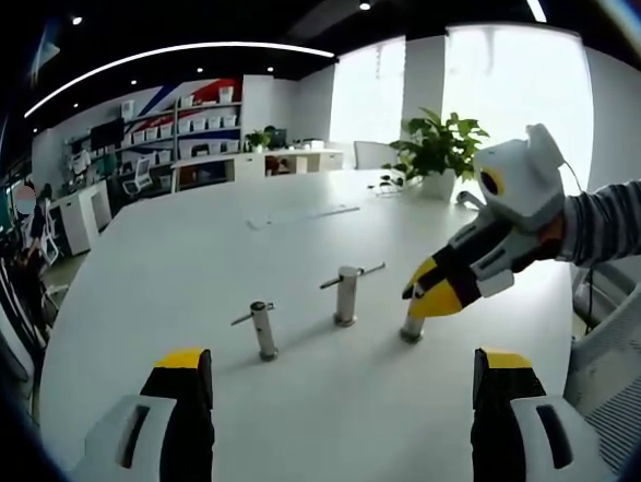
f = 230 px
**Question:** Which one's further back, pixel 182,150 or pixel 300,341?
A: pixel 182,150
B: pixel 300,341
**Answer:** A

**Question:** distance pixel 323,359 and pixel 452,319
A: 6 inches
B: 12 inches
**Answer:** A

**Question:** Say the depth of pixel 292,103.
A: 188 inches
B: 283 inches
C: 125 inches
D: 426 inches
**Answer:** A

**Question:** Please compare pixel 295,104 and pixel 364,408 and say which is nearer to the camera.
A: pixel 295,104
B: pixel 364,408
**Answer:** B

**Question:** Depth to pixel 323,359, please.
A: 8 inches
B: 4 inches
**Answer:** A

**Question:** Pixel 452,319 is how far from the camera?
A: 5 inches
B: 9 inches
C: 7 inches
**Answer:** B

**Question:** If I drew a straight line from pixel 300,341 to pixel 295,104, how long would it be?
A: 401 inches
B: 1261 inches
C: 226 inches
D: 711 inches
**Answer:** C

